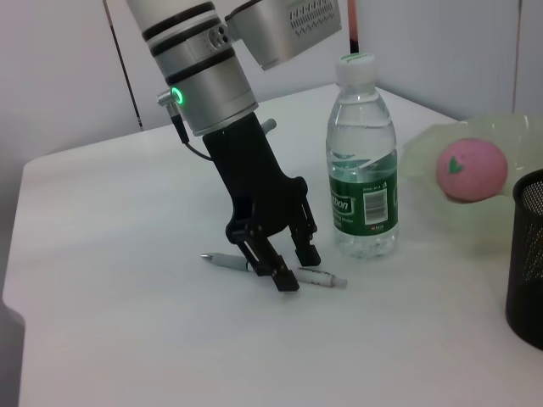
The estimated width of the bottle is 6cm.
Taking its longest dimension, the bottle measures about 18cm.
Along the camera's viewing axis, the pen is 46cm out.
